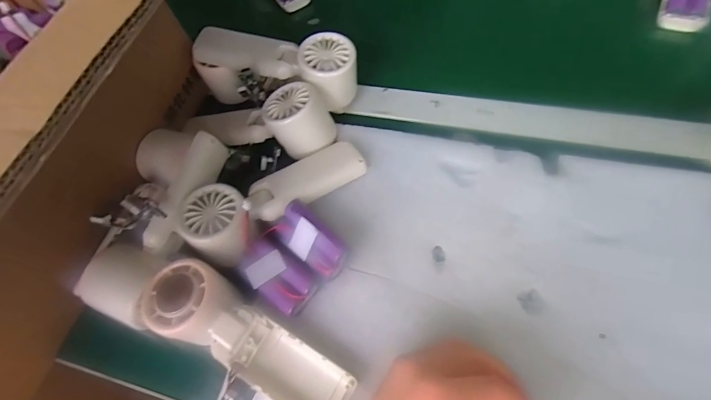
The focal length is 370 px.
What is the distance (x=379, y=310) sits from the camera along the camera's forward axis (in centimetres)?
29.8

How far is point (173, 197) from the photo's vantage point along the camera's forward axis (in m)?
0.31

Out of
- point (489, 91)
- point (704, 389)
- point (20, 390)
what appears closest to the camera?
point (704, 389)

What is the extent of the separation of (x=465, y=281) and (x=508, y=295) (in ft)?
0.11

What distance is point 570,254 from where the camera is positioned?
0.965ft

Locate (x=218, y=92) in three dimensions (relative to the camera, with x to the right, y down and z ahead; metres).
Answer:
(-0.149, -0.117, 0.406)

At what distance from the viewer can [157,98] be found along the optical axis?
349mm

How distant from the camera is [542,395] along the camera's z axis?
256 mm

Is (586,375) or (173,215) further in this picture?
(173,215)

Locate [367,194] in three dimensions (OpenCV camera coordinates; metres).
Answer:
(0.011, -0.005, 0.336)

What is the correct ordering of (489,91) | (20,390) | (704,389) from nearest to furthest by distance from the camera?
1. (704,389)
2. (20,390)
3. (489,91)

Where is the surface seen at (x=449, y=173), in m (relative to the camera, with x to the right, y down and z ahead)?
(0.086, -0.024, 0.338)

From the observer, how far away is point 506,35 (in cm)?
58.3

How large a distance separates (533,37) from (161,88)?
527 millimetres

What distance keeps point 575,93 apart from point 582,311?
16.15 inches

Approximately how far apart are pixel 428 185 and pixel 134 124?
263 millimetres

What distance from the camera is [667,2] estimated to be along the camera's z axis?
0.40 m

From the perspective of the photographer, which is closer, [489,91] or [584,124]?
[584,124]

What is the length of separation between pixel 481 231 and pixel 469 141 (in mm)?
94

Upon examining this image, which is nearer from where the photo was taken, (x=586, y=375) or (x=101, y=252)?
(x=586, y=375)

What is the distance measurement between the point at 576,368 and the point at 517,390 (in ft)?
0.22

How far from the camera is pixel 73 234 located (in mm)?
297

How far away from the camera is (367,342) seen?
28.9 cm
